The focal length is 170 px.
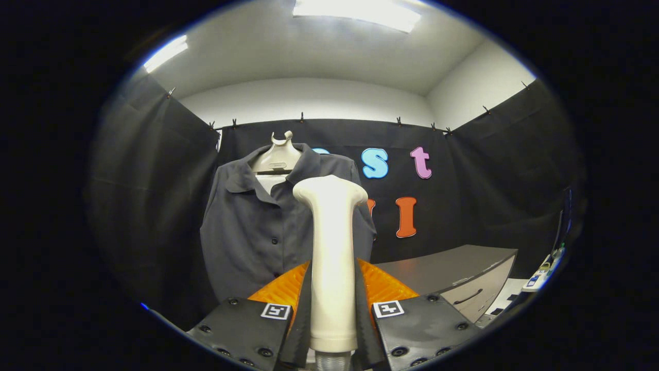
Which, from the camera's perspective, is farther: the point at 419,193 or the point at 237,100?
the point at 237,100

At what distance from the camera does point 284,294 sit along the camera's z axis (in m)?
0.081

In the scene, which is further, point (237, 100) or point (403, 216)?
point (237, 100)

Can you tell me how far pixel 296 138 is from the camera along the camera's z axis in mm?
1143

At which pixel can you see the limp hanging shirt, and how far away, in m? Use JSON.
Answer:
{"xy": [258, 237], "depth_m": 0.354}

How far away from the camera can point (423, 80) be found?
65.11 inches

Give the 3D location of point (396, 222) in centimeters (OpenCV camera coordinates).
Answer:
(42.5, 24.2, 108.7)

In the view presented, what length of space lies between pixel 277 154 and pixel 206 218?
0.931 ft

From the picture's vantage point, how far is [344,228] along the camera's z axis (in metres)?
0.142

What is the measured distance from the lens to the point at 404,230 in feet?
3.547

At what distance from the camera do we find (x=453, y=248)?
106.4 centimetres

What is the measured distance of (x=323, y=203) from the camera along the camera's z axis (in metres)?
0.158

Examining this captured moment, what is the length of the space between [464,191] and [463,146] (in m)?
0.472

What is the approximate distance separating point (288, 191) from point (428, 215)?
110.0 centimetres

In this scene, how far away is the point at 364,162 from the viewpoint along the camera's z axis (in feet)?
3.732

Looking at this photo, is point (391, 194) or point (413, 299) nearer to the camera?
point (413, 299)

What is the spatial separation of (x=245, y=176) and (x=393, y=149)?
42.94 inches

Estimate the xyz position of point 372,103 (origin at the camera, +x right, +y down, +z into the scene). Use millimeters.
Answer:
(484, -1308, 1849)
